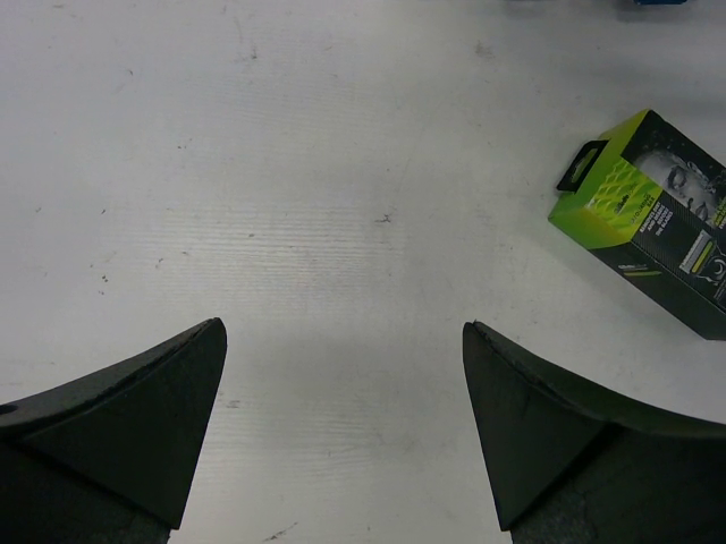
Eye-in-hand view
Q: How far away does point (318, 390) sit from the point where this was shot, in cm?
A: Point (318, 390) appears at a camera distance of 34.9 cm.
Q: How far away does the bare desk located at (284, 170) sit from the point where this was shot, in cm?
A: The bare desk located at (284, 170) appears at a camera distance of 35.5 cm.
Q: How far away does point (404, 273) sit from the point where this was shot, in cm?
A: Point (404, 273) appears at a camera distance of 36.2 cm.
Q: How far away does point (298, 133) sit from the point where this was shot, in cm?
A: Point (298, 133) appears at a camera distance of 35.8 cm.
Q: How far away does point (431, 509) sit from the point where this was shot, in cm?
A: Point (431, 509) appears at a camera distance of 35.4 cm.
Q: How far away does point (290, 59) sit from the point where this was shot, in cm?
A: Point (290, 59) appears at a camera distance of 36.0 cm.
